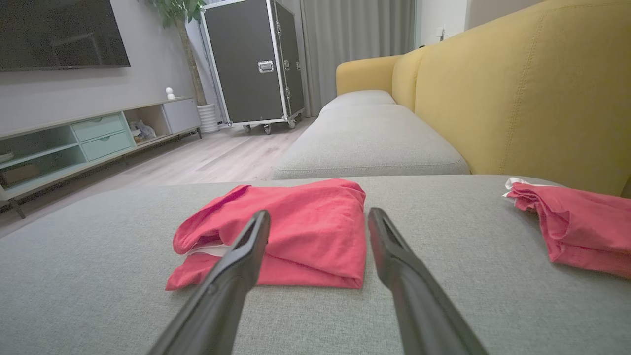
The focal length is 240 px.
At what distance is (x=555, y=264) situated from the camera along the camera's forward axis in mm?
231

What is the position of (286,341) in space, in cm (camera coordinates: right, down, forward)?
(-2.4, 11.7, 19.5)

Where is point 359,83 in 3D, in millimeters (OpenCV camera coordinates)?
(464, -1228, 2609)

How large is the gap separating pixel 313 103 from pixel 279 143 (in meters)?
1.567

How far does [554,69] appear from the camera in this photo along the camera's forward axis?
0.442 m

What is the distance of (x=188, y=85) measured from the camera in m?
3.249

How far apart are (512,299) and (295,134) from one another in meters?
2.586

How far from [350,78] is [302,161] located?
7.516ft

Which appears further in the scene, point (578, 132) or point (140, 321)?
point (578, 132)

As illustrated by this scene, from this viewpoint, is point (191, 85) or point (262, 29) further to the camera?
point (191, 85)

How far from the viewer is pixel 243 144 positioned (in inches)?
97.45

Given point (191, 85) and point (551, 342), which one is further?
point (191, 85)

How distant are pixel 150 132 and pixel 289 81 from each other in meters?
1.592

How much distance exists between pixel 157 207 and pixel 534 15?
2.695 feet

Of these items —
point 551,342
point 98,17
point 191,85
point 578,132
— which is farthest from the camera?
point 191,85

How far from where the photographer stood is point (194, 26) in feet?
10.841

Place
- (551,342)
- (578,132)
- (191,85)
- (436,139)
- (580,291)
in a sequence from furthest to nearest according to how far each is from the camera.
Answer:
(191,85) → (436,139) → (578,132) → (580,291) → (551,342)

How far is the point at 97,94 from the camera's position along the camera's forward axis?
6.900 feet

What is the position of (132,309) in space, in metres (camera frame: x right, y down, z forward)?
(-0.183, 0.113, 0.236)

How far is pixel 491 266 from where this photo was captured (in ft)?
0.773

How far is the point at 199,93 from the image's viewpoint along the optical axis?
318.9 centimetres

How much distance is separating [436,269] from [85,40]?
2.987m

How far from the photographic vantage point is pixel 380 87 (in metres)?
2.566
